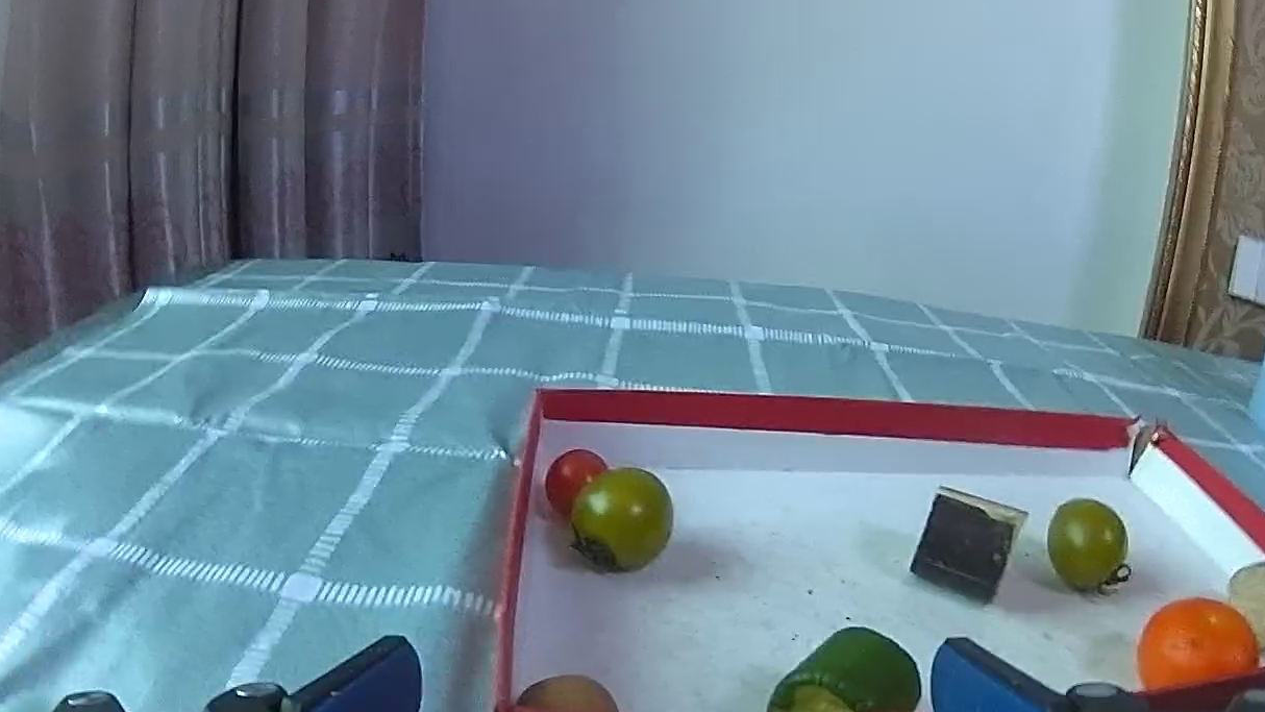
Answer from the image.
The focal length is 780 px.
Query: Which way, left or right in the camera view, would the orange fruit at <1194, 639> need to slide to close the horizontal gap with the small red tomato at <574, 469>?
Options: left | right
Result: left
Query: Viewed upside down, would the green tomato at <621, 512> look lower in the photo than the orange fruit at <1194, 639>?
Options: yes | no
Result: yes
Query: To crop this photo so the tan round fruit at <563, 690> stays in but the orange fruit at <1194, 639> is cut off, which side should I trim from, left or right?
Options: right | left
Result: right
